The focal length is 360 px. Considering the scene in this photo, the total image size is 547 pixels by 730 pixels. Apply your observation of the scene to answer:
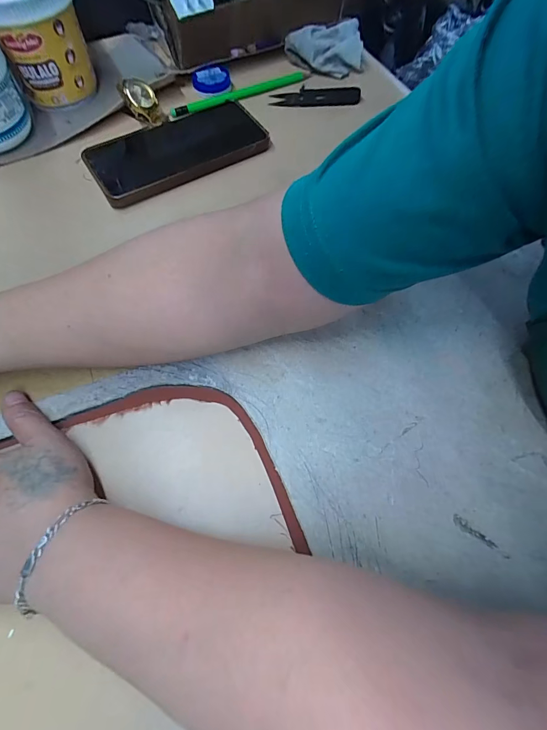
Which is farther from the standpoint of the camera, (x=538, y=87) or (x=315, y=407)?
(x=315, y=407)

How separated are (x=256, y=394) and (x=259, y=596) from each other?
0.432ft

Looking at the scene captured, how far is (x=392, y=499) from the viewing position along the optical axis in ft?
0.72

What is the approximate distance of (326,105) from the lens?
0.39m

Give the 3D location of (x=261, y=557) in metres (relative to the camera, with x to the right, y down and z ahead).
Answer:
(-0.006, 0.087, 0.160)

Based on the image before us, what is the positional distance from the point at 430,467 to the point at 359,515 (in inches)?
2.22

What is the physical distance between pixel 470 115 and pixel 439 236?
48 mm

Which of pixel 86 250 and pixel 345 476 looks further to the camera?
pixel 86 250

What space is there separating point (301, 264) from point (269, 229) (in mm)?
29

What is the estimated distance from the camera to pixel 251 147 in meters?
0.35

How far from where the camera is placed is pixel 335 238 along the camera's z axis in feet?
0.61

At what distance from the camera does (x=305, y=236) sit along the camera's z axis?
0.634ft

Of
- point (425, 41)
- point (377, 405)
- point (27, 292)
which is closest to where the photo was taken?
point (27, 292)

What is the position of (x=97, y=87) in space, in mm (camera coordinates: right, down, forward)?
(-201, -318, 406)

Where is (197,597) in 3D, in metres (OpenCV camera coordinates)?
(-0.030, 0.093, 0.142)

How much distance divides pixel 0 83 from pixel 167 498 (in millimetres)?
386

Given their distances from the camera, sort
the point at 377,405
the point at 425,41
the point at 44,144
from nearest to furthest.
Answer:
the point at 377,405 < the point at 44,144 < the point at 425,41

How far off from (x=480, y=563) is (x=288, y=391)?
0.15 m

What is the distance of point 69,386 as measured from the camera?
252 mm

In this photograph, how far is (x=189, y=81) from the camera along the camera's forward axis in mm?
401

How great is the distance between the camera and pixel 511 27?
0.14 metres

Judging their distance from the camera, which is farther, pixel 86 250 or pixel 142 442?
pixel 86 250

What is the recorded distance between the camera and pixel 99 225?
32.1 cm
